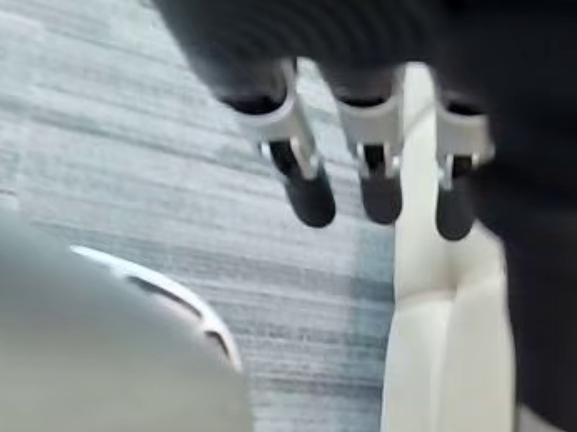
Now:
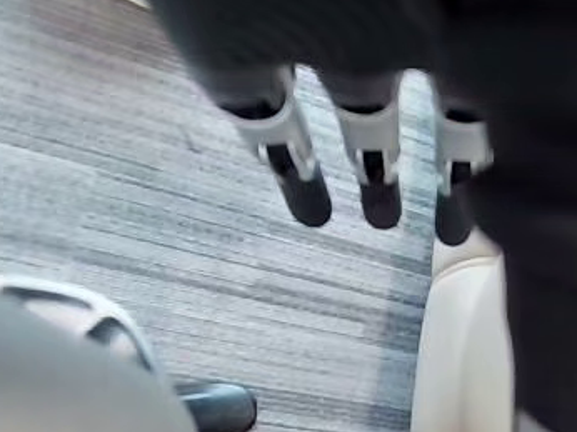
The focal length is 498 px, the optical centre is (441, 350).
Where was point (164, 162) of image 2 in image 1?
[115, 18]
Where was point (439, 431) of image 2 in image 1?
[425, 269]
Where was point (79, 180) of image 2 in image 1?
[26, 36]
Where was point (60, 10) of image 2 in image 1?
out of view
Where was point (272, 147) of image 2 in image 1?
on the gripper
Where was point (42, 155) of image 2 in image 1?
out of view
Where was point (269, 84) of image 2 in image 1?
on the gripper
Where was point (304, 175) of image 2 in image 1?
on the gripper
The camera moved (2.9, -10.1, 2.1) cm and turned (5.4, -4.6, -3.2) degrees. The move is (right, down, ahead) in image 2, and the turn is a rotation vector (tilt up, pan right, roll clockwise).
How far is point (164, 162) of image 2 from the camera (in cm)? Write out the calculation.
In image 1: (115, 18)
Lens distortion: small
Corrected for the turn = (115, 18) rotated by (-5.4, 4.6, 3.2) degrees = (201, 80)
Disparity in y = 80 - 162 = -82 px
Pixels from centre = 80 - 350 = -270 px
Depth = (focal length * move down - pixels from centre * move ahead) / disparity = (498 * (-10.1) - (-270) * 2.1) / (-82) = (-5029.8 - (-567)) / (-82) = -4462.8 / (-82) = 54.4 cm
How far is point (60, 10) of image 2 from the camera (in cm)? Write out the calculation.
In image 1: out of view, so can't triangulate
Depth by eye: about 52.9 cm
